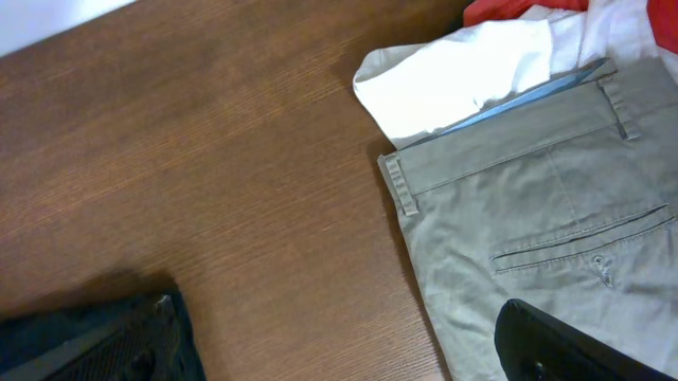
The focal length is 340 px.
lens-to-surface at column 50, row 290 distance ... 29.2 cm
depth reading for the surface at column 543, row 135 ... 27.2 cm
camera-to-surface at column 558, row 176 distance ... 26.9 cm
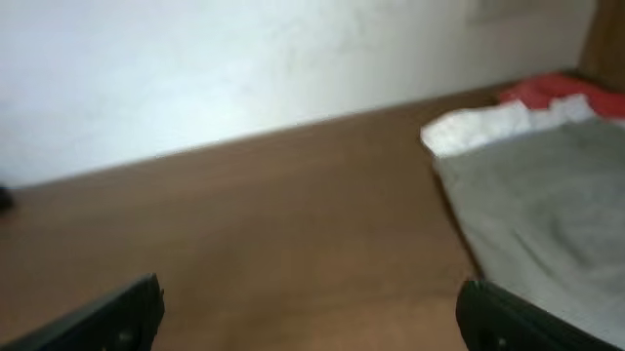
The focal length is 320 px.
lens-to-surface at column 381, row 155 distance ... 53.5 cm
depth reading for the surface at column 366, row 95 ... 64.7 cm
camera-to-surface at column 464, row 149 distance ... 47.4 cm
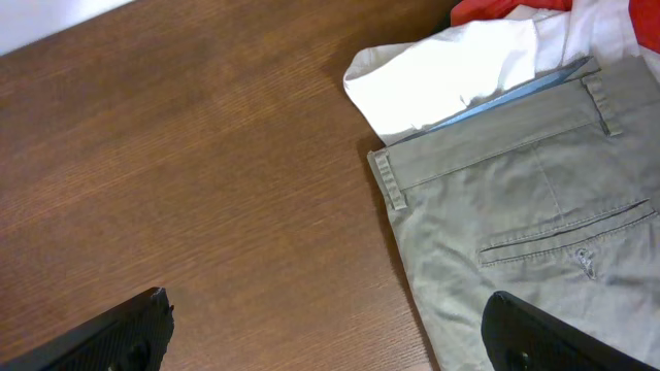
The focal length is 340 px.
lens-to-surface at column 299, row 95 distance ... 30.6 cm
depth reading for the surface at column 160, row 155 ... 30.1 cm
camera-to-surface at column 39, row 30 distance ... 30.2 cm
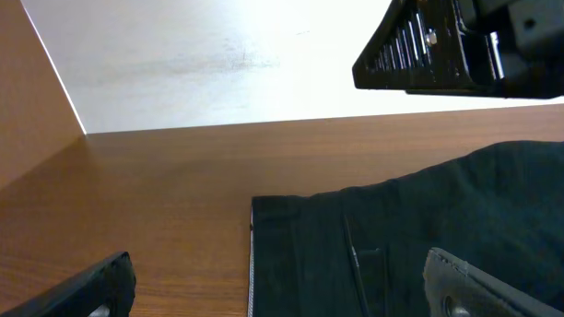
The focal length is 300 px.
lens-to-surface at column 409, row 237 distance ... 32.6 cm
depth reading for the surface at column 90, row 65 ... 63.5 cm
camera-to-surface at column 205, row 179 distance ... 48.2 cm
